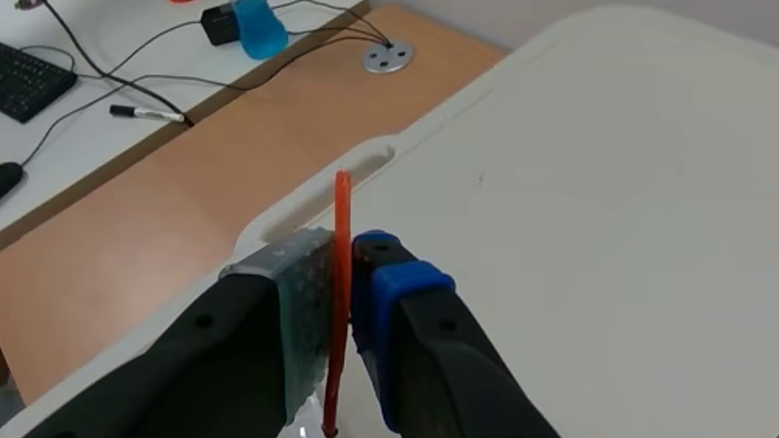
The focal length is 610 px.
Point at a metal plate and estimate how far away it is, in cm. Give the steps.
Pixel: (382, 60)
Edge pixels: (363, 57), (412, 57)
Size in pixels = 412 - 363 = 49 px
True size ≈ 7.0 cm
Depth = focal length × true size / size in pixels = 610 × 7.0 / 49 = 87.1 cm
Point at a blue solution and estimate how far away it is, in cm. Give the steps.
Pixel: (260, 31)
Edge pixels: (240, 35), (276, 17)
Size in pixels = √((276 - 240)² + (35 - 17)²) = 40 px
True size ≈ 5.9 cm
Depth = focal length × true size / size in pixels = 610 × 5.9 / 40 = 90.0 cm
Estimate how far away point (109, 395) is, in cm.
7.1
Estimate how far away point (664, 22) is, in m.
0.432
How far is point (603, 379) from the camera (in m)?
0.281
